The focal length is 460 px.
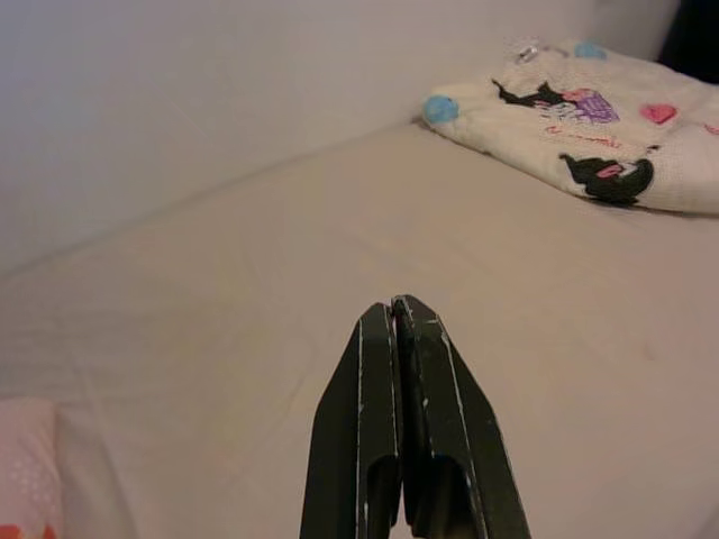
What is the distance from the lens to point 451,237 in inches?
30.40

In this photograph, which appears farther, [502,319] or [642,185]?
[642,185]

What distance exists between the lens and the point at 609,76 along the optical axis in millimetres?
1196

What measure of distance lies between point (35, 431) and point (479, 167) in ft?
2.709

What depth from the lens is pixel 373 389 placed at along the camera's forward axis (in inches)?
3.02

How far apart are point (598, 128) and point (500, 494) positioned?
1113mm

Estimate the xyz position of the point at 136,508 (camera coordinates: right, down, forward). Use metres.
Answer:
(-0.239, 0.252, 0.491)

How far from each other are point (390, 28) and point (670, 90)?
71.8 cm

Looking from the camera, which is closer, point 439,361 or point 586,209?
point 439,361

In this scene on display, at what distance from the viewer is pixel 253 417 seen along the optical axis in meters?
0.544

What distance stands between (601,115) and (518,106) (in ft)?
0.639

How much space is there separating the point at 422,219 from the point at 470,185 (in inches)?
5.77

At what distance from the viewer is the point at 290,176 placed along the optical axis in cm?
93.0

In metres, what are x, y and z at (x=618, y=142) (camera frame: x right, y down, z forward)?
(0.515, -0.257, 0.933)

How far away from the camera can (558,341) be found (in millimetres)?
591

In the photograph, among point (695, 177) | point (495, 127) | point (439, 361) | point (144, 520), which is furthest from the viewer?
point (495, 127)

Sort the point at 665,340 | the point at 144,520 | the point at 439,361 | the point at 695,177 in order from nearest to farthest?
1. the point at 439,361
2. the point at 144,520
3. the point at 665,340
4. the point at 695,177

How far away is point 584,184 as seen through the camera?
0.846 meters

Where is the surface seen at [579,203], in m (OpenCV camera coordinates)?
(0.391, -0.119, 0.840)

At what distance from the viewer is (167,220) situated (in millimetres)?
853

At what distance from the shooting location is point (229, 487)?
0.489 m

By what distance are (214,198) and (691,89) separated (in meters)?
1.143

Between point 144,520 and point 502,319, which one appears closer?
point 144,520
